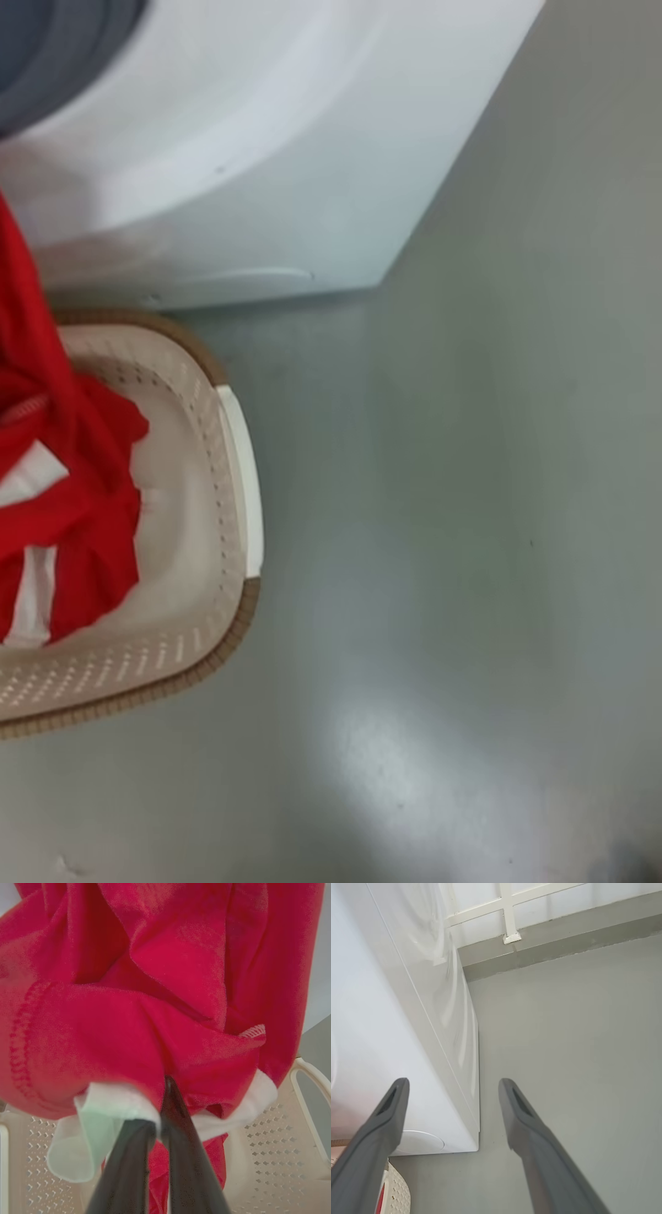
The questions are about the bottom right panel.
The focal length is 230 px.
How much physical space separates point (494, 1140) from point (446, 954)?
38.9cm

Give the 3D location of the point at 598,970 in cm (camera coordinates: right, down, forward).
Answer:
(33.7, -26.2, 86.8)

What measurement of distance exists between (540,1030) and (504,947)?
1.742ft

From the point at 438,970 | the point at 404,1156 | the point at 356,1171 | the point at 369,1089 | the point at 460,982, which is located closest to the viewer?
the point at 356,1171

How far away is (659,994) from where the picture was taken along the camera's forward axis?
70.2cm

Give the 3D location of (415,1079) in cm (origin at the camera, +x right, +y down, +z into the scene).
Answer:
(-10.0, 3.8, 26.7)

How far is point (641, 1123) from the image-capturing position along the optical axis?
444 millimetres

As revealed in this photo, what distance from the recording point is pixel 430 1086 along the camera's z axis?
0.913 ft

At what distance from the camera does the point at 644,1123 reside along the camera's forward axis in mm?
443

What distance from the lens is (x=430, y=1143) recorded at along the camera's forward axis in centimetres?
38.8

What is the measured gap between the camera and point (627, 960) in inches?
34.12

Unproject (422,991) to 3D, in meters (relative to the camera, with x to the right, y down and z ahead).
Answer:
(-0.089, -0.069, 0.266)

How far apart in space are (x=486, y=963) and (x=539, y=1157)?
102.3cm

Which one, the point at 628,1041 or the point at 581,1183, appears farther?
the point at 628,1041

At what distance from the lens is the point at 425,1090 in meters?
0.283

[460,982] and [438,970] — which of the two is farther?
[460,982]

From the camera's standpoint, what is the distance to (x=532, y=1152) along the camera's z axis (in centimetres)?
7.0

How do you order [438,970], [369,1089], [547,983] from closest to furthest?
1. [369,1089]
2. [438,970]
3. [547,983]

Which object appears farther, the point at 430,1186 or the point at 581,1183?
the point at 430,1186

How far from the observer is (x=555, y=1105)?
500 millimetres

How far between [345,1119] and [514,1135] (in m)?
0.357

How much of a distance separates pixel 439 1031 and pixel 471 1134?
0.201m

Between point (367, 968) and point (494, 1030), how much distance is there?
0.573 m
